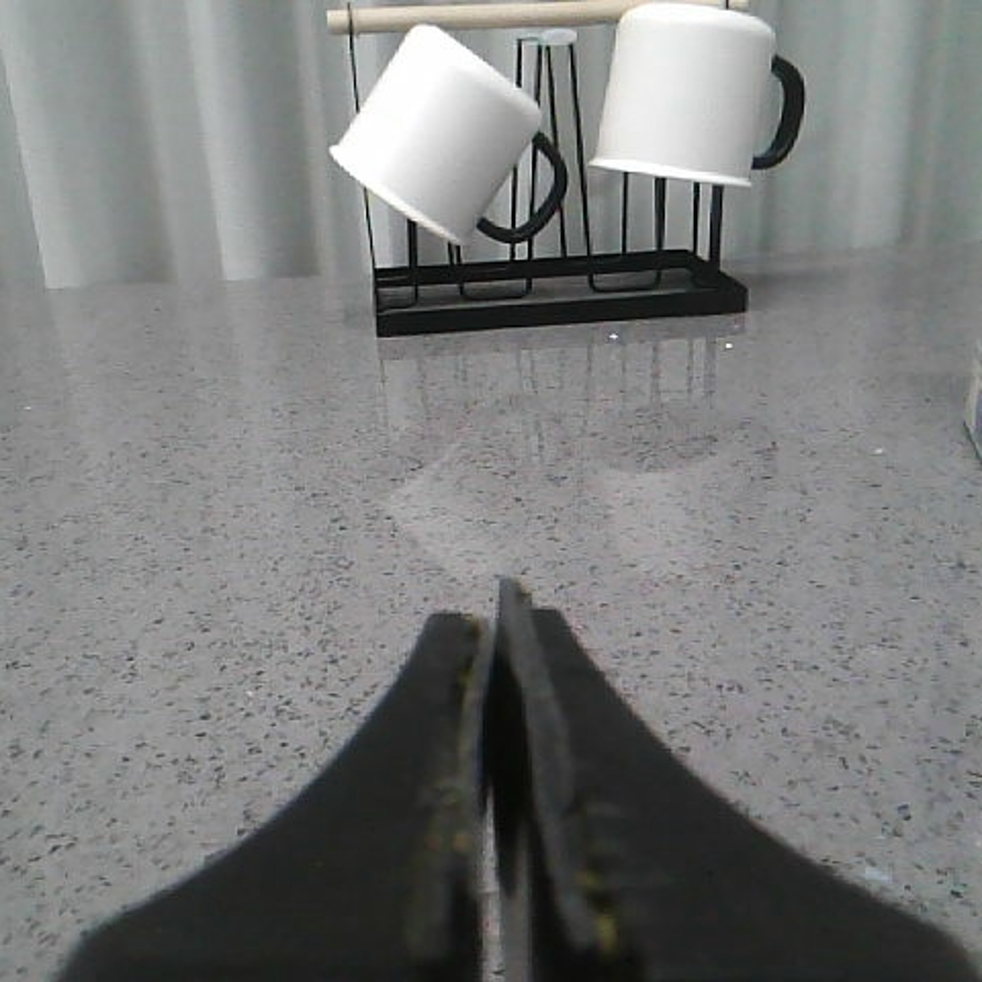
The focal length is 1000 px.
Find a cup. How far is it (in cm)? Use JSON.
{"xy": [440, 131], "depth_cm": 52.5}
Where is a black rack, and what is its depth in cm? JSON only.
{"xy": [432, 291], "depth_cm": 69.4}
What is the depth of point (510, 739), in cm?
10.3
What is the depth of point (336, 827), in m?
0.070
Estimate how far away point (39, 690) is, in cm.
27.8
